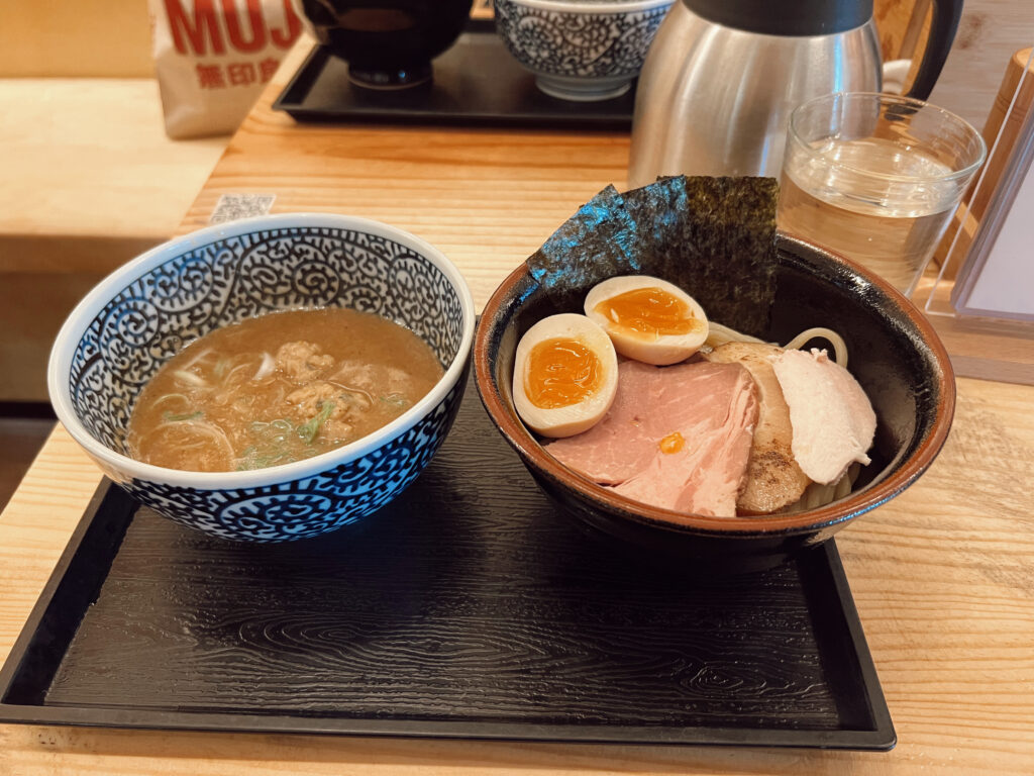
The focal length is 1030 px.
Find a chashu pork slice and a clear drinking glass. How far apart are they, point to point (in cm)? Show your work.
Chashu pork slice: pixel (673, 435), depth ≈ 43.8 cm
Clear drinking glass: pixel (875, 179), depth ≈ 51.9 cm
Gap across the image ≈ 17.1 cm
Depth gap = 51.9 - 43.8 = 8.1 cm
Straight-line distance = √(gap across the image² + depth gap²) = √(17.1² + 8.1²) = 18.9 cm
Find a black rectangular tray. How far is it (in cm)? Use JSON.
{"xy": [449, 92], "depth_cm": 76.8}
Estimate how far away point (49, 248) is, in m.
0.88
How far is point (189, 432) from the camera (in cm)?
44.6
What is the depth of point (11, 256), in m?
0.89
